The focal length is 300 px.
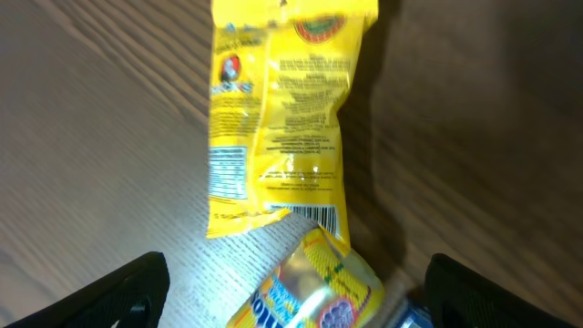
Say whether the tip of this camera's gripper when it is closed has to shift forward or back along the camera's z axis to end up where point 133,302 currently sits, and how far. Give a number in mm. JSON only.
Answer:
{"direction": "back", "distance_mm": 18}

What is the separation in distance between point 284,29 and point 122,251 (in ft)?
0.671

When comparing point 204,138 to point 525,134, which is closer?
point 525,134

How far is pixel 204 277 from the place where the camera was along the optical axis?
217 mm

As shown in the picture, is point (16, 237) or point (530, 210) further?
point (16, 237)

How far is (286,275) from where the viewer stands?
15.8cm

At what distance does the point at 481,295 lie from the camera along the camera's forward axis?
0.068 meters

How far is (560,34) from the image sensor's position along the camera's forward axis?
17.3cm

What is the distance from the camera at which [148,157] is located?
0.739ft

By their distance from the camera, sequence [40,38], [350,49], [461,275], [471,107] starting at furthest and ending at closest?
1. [40,38]
2. [471,107]
3. [350,49]
4. [461,275]

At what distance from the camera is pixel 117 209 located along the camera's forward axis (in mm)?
231

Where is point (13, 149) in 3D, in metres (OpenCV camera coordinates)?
(-0.240, -0.013, 0.251)

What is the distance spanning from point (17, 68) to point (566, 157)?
41.0cm

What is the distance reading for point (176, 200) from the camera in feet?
0.725

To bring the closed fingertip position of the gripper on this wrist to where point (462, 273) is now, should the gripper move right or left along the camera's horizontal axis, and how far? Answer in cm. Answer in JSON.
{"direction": "right", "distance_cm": 4.6}

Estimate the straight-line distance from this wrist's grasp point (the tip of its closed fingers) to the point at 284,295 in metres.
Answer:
0.068

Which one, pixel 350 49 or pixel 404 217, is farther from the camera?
pixel 404 217

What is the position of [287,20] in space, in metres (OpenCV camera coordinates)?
(-0.004, -0.085, 0.173)

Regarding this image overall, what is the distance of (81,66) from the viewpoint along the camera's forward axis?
0.775 ft

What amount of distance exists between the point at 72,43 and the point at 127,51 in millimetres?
52

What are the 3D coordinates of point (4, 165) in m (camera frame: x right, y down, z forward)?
(-0.251, 0.001, 0.253)

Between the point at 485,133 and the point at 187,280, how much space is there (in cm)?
22.8

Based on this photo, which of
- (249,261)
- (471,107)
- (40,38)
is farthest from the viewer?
(40,38)

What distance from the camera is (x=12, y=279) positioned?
0.252 meters

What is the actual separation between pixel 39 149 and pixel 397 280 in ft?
0.980

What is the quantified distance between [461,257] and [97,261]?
0.269 m

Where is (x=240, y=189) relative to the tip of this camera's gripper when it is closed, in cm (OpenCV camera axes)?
(-3.0, -1.9, 7.5)
